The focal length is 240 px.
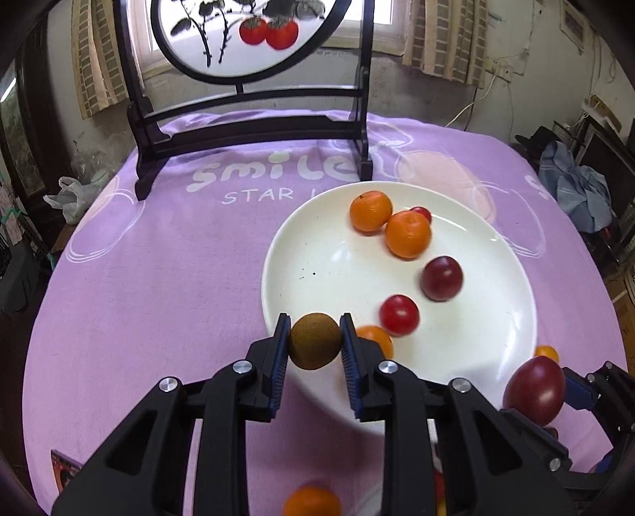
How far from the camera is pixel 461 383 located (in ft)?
0.21

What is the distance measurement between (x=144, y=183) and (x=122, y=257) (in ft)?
0.48

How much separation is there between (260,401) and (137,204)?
14.19 inches

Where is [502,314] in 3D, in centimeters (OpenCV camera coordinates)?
(18.5, 5.2, 18.3)

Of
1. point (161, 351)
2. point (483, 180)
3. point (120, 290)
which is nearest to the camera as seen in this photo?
point (161, 351)

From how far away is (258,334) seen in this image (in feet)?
0.61

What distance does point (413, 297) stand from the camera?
0.664ft

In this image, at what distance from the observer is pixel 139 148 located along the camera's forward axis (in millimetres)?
282

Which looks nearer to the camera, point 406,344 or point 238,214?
point 406,344

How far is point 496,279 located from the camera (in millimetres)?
205

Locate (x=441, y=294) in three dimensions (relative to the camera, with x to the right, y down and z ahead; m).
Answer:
(0.108, 0.028, 0.185)

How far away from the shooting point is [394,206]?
0.26 meters

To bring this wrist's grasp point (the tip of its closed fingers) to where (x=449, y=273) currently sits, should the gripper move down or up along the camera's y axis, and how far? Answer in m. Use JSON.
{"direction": "up", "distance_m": 0.025}

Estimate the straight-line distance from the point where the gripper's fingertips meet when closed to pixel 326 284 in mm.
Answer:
83

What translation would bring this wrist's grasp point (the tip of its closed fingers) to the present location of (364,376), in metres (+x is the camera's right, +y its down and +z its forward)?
(0.017, 0.005, -0.055)

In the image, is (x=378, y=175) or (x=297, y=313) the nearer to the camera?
(x=297, y=313)

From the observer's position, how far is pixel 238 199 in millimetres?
277

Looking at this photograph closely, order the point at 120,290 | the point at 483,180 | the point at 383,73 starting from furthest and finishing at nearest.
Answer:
1. the point at 383,73
2. the point at 483,180
3. the point at 120,290

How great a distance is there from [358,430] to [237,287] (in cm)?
15.6

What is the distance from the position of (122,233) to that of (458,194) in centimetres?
46.1

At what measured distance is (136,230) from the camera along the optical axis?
0.25 m

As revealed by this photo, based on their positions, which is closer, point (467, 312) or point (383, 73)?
point (467, 312)

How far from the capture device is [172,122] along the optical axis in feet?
1.36

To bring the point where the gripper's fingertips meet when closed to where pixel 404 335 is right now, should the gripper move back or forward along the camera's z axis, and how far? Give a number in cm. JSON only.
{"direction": "forward", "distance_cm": 4.2}

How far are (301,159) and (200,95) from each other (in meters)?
0.79

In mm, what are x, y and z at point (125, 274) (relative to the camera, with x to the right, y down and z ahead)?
(-211, 14, 213)

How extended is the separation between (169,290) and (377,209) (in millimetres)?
214
